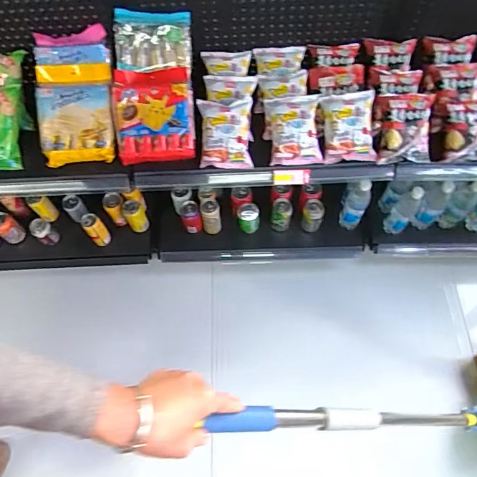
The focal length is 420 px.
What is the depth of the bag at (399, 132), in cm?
108.7
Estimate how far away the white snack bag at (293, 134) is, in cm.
108.4
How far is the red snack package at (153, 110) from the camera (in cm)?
108.3
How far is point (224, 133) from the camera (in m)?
1.06
